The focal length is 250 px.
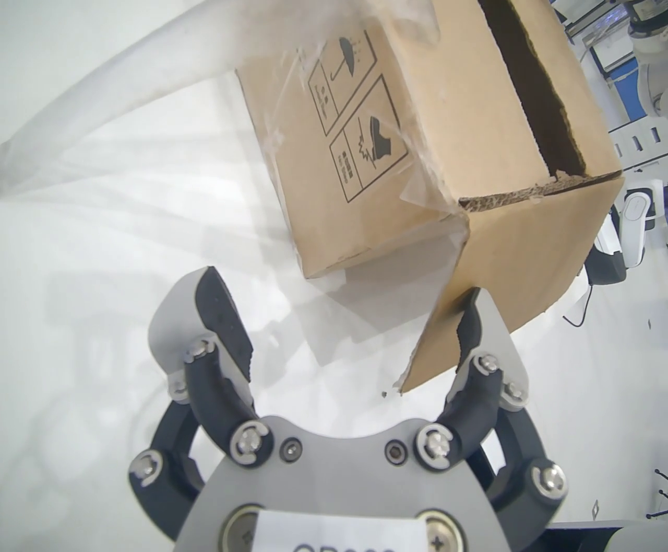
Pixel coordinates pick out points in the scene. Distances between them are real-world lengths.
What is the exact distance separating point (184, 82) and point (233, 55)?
1.08 inches

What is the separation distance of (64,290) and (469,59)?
271 millimetres

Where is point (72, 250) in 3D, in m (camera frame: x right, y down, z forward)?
(-0.178, -0.017, 0.155)

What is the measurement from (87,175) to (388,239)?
213 mm

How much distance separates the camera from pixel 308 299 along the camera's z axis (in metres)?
0.226

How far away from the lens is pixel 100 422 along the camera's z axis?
14.8cm

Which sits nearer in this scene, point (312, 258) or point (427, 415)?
point (312, 258)

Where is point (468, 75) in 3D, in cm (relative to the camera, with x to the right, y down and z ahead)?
(6.1, -9.6, 11.3)

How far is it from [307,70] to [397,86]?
72 mm

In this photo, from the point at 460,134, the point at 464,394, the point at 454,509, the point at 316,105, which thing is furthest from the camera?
the point at 316,105

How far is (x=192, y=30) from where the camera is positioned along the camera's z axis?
9.4 cm

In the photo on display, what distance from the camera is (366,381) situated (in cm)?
24.0

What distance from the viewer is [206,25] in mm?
93

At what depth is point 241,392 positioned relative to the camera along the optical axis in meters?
0.082

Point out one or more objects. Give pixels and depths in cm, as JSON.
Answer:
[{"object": "loose tape", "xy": [418, 172], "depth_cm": 9.2}]

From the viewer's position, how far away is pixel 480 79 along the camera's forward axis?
0.393ft

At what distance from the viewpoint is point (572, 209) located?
144mm

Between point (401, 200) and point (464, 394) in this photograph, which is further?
point (401, 200)
